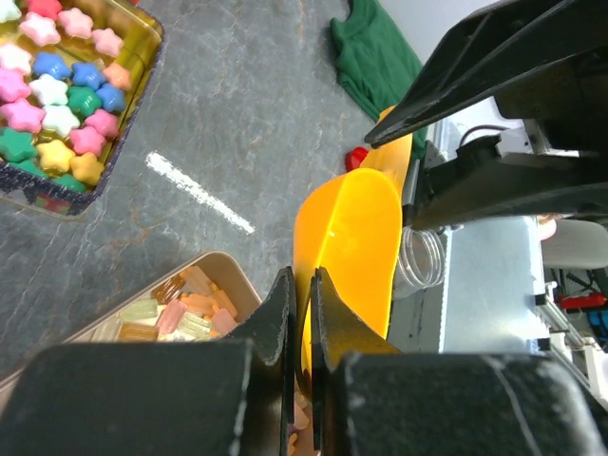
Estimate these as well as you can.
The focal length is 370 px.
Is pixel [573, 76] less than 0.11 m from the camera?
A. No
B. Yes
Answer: A
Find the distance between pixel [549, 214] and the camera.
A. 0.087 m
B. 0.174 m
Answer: B
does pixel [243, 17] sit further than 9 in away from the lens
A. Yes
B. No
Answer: A
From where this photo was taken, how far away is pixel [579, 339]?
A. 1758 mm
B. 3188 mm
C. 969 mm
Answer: C
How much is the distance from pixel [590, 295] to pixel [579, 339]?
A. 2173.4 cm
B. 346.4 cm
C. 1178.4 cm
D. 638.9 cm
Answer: B
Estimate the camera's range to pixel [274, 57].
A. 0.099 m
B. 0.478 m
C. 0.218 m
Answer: B
